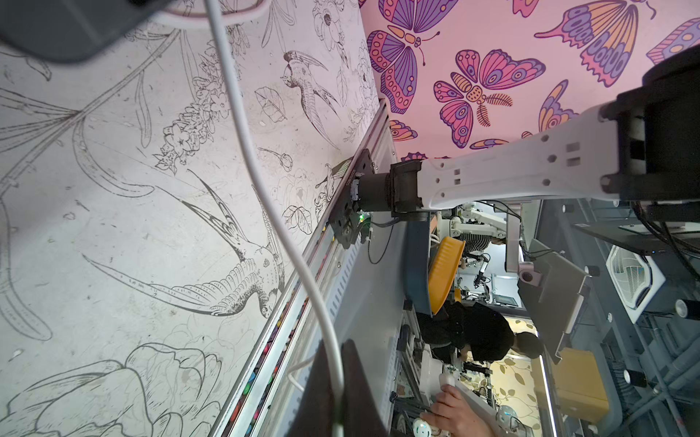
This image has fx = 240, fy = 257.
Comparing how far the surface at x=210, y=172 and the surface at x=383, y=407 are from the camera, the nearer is the surface at x=210, y=172.
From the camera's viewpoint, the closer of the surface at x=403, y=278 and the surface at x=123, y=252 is the surface at x=123, y=252.
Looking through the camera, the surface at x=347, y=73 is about 43.9 cm away.
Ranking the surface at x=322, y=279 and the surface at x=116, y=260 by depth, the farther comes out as the surface at x=322, y=279.
